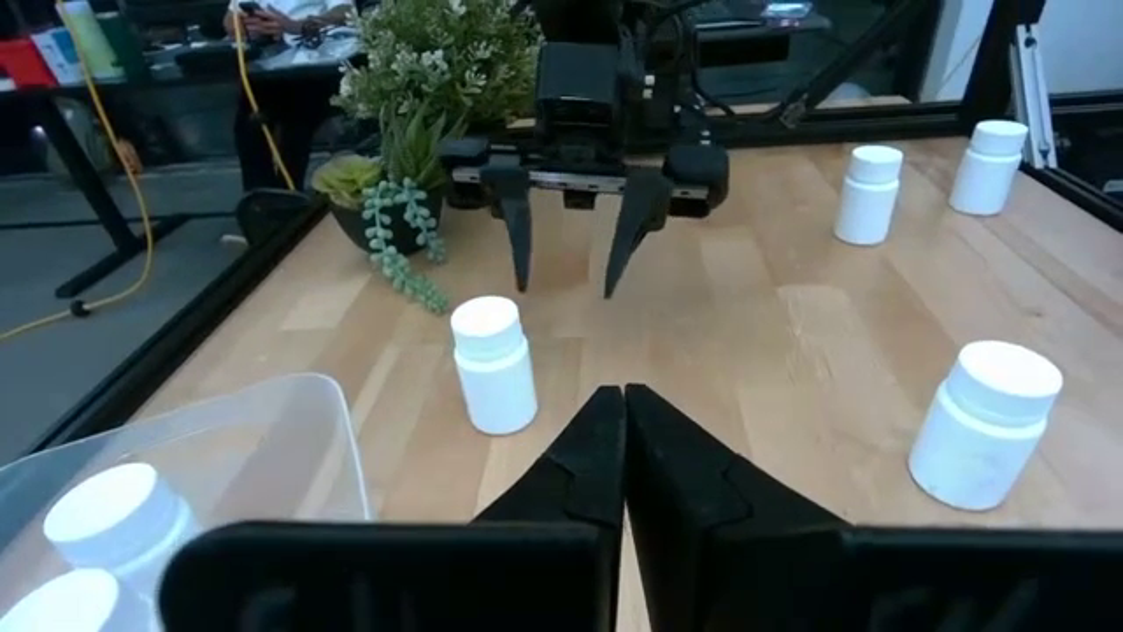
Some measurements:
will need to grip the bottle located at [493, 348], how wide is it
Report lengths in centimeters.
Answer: 3.8 cm
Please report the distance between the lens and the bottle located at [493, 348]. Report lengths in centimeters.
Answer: 29.4 cm
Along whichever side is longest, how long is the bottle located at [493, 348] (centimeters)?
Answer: 7.8 cm
